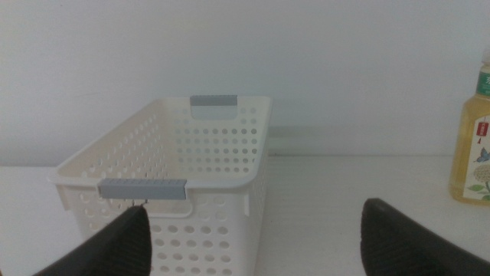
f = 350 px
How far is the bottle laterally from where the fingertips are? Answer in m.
right by 0.291 m
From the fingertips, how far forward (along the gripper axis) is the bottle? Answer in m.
0.302 m
